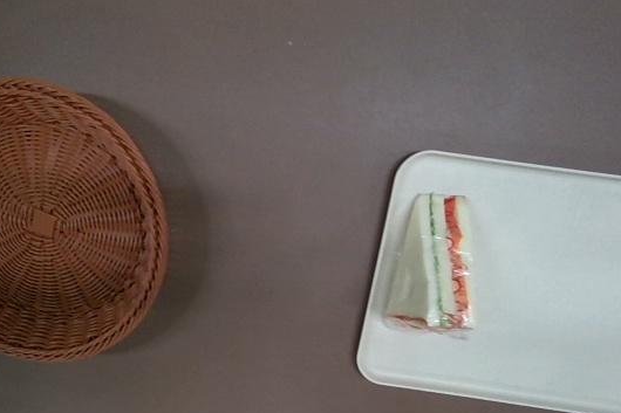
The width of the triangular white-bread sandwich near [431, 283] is 7.5 cm.
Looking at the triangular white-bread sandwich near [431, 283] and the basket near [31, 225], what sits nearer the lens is the triangular white-bread sandwich.
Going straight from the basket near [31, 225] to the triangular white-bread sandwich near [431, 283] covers 42.3 cm.
